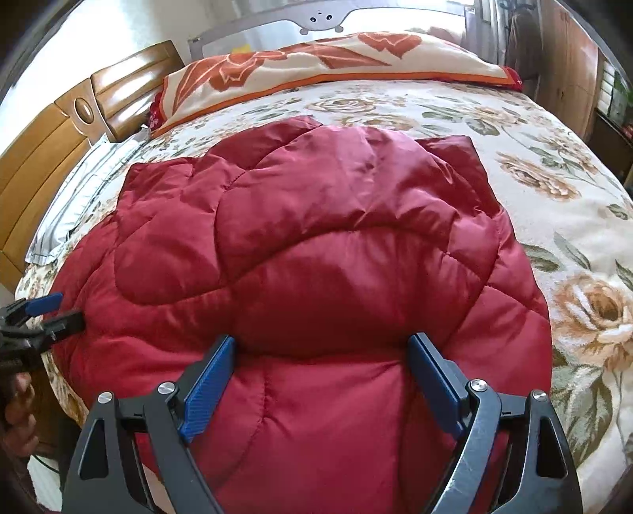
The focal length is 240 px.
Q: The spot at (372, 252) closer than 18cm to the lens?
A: yes
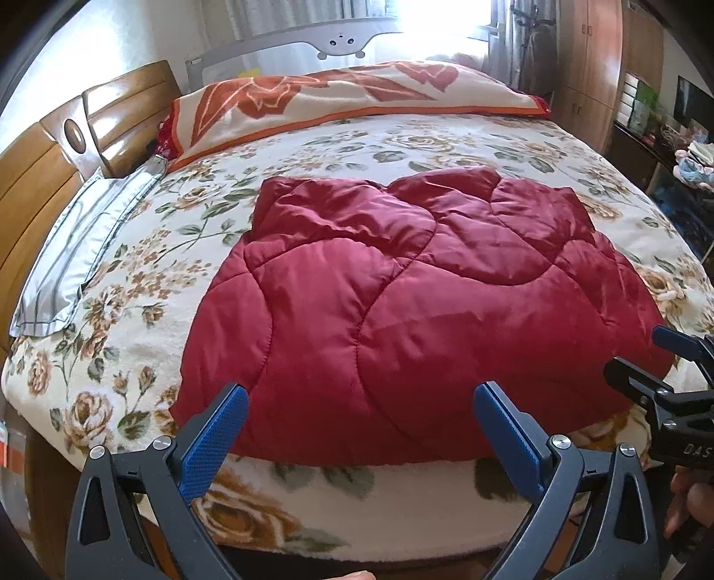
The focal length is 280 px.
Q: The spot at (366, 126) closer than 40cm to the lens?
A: no
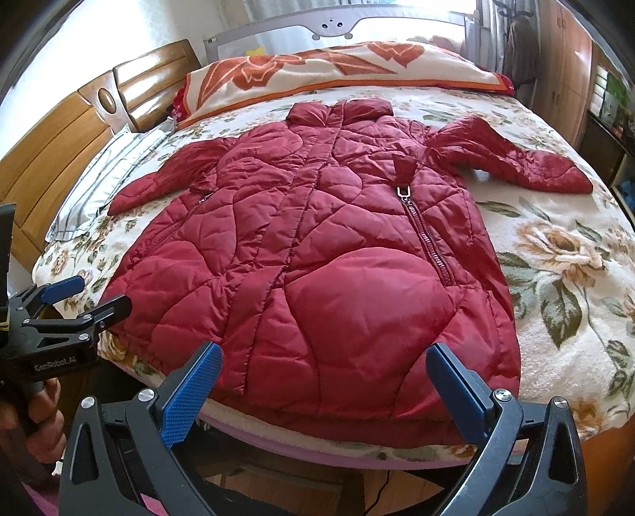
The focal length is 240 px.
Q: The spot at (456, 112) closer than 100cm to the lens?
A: yes
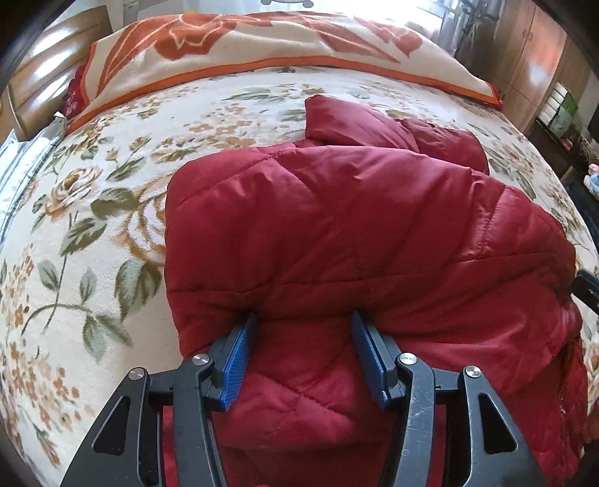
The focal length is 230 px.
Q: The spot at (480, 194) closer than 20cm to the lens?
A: yes
